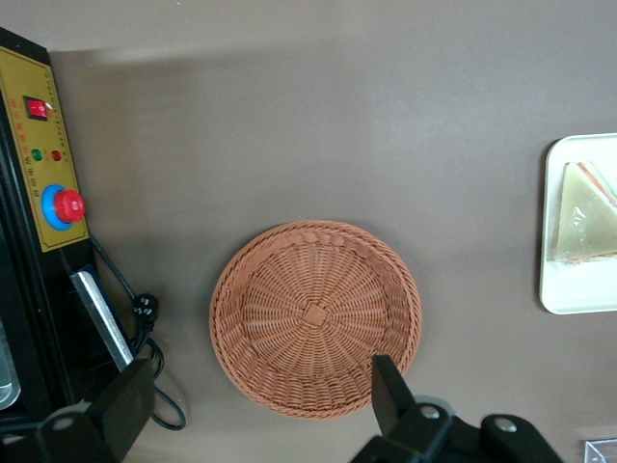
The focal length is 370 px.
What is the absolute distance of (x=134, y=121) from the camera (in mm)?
516

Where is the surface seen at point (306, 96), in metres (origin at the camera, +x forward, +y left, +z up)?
(0.514, 0.007, 0.192)

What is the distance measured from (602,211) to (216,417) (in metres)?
0.672

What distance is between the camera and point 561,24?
1.647 ft

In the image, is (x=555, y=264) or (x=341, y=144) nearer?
(x=341, y=144)

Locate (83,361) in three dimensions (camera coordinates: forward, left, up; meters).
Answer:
(0.490, 0.301, -0.165)

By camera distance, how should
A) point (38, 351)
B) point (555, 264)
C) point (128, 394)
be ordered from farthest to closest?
1. point (555, 264)
2. point (38, 351)
3. point (128, 394)

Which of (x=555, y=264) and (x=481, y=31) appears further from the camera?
(x=555, y=264)

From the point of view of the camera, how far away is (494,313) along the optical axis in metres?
0.578

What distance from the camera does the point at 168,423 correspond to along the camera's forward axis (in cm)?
60.3

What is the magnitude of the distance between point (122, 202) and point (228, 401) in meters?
0.349

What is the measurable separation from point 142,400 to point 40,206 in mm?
410

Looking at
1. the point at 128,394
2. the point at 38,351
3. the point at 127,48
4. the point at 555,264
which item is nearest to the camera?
the point at 128,394

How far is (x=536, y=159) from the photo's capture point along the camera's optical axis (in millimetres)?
534

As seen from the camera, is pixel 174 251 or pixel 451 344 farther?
pixel 451 344

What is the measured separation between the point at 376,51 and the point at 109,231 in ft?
1.497

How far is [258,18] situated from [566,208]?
1.682 feet

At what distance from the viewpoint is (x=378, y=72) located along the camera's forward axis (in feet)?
1.672

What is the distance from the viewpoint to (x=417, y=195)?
54.1cm

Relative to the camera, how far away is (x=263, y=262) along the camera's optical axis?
53.6cm

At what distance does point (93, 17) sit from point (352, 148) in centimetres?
38.6

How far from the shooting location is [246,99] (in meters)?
0.514

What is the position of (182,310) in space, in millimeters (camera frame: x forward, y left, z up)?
(568, 196, -112)
